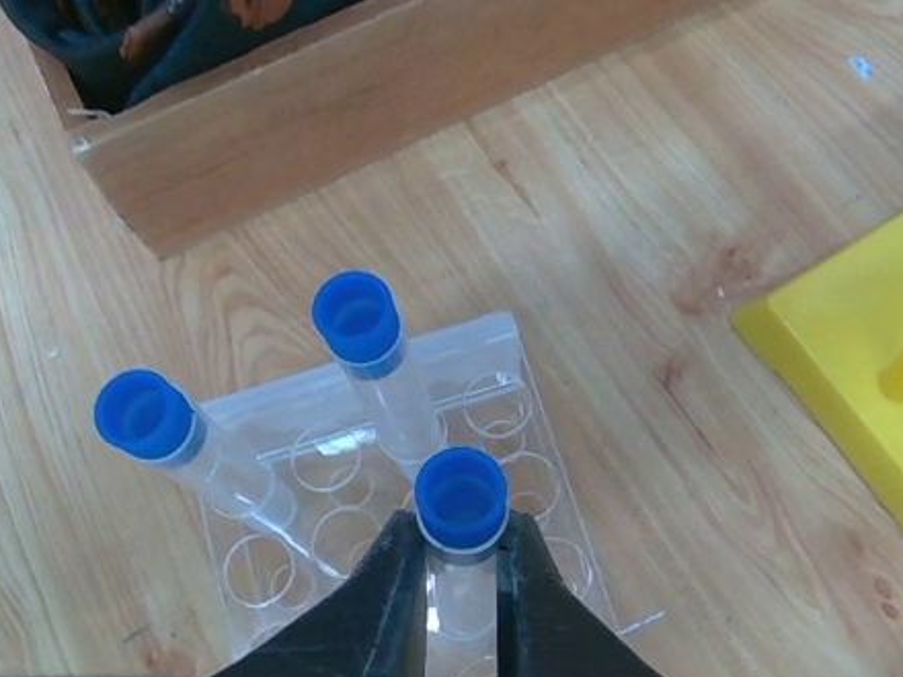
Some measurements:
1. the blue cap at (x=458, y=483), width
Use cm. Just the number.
1.2
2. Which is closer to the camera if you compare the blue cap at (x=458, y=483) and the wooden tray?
blue cap
